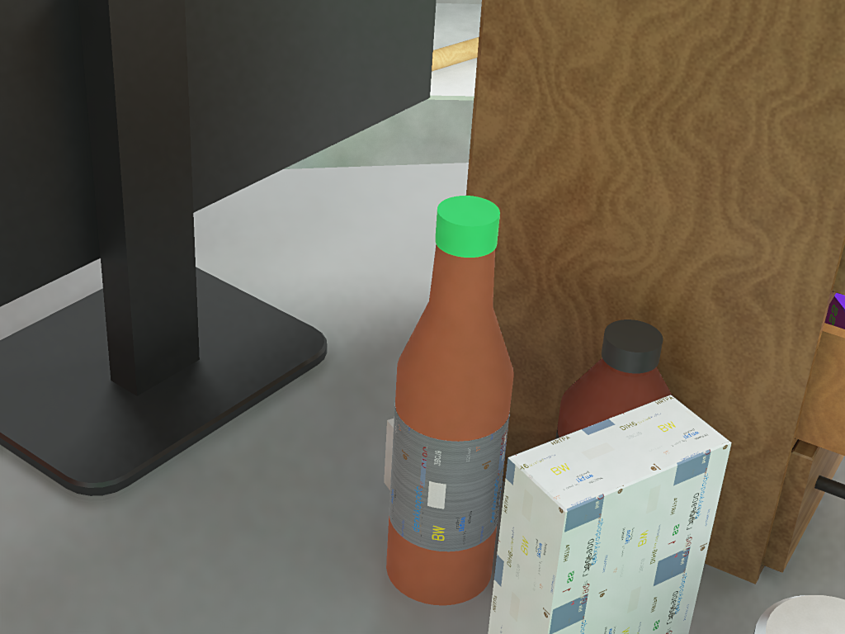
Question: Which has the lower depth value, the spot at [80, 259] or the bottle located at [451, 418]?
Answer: The bottle located at [451, 418].

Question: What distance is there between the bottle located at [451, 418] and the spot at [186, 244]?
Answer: Roughly 26.0 centimeters.

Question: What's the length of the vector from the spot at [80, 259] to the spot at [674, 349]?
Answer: Roughly 35.8 centimeters.

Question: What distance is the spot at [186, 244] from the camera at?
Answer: Roughly 87.4 centimeters.

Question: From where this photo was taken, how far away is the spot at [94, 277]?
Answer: Roughly 102.5 centimeters.

